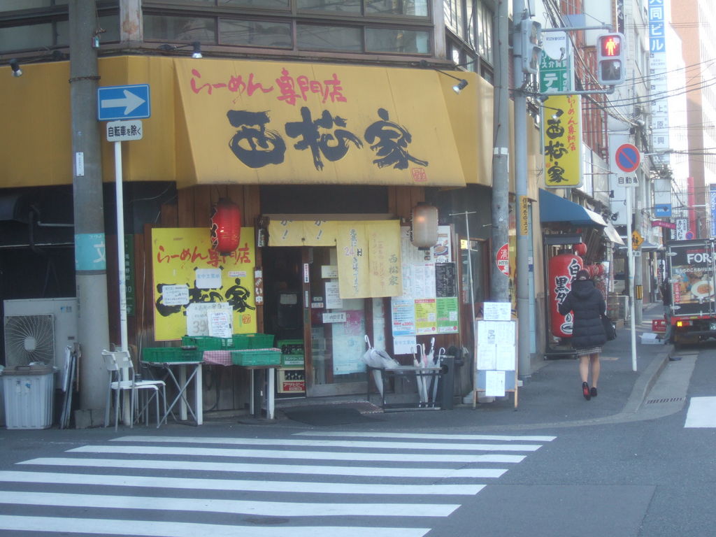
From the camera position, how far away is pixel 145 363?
1129 centimetres

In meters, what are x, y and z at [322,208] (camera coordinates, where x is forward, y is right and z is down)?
(12.59, -0.52, -0.90)

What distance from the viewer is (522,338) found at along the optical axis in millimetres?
14344

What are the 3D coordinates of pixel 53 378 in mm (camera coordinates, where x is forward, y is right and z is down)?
(11289, -4059, 1468)

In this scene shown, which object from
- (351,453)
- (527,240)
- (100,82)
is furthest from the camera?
(527,240)

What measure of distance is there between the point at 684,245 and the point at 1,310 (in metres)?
17.1

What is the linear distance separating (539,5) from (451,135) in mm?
10339

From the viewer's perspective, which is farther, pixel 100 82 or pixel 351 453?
pixel 100 82

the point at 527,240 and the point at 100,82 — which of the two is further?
the point at 527,240

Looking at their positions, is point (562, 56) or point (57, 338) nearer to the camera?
point (57, 338)

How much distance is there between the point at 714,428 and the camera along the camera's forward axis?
10.1 metres

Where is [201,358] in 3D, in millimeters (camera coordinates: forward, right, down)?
(11055, -2040, 1173)

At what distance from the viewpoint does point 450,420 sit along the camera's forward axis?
11602 mm

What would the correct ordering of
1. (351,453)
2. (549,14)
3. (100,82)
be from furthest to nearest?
1. (549,14)
2. (100,82)
3. (351,453)

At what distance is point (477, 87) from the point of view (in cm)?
1315

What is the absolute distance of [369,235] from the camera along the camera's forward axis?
12.5 m

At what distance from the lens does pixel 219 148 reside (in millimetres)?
11148

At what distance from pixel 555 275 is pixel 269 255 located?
8.97 metres

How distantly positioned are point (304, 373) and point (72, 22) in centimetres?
585

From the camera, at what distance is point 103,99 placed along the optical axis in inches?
435

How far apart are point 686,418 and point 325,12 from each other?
7.61 m

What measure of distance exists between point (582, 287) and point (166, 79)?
6833 millimetres

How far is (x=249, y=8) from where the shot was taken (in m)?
12.1
